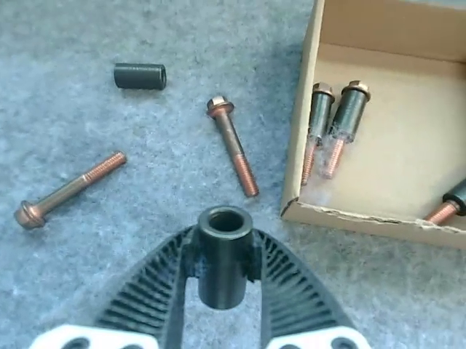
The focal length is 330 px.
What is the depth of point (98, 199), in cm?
22.0
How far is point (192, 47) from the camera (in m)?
0.265
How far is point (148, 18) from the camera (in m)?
0.274
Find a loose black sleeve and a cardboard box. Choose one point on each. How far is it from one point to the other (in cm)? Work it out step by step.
Loose black sleeve: at (139, 75), depth ≈ 23.8 cm
Cardboard box: at (305, 109), depth ≈ 18.7 cm
Gap across the image ≈ 11.6 cm
Depth gap = 23.8 − 18.7 = 5.1 cm
Straight-line distance = √(gap across the image² + depth gap²) = √(11.6² + 5.1²) = 12.7 cm
